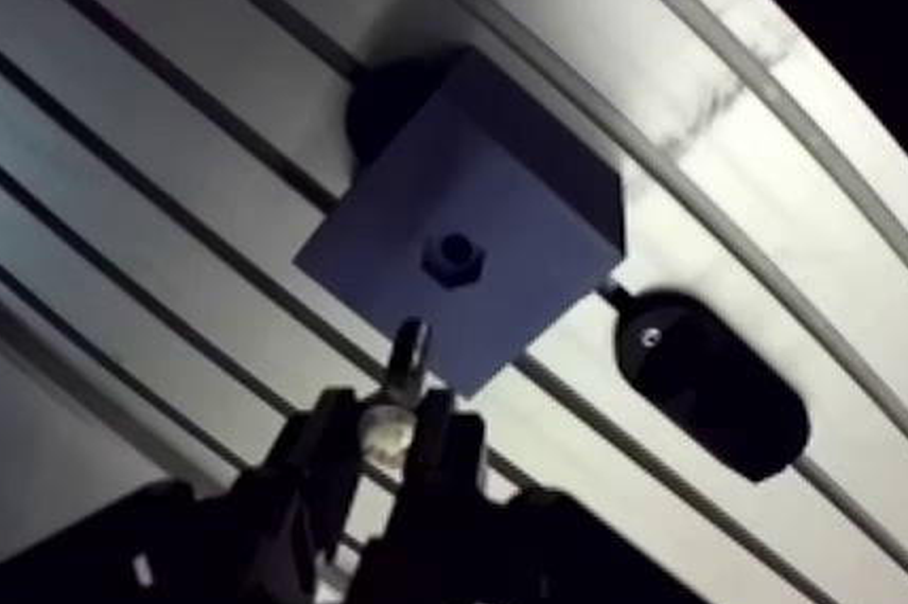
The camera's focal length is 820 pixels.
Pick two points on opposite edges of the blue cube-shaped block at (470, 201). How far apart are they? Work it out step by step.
Physical span ≈ 9.3 cm
Opposite edges: (366, 319), (548, 115)
Span in the image = √((548 - 366)² + (319 - 115)²) = 273 px
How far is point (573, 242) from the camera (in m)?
0.238
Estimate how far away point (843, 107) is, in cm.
27.6
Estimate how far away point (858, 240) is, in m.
0.303
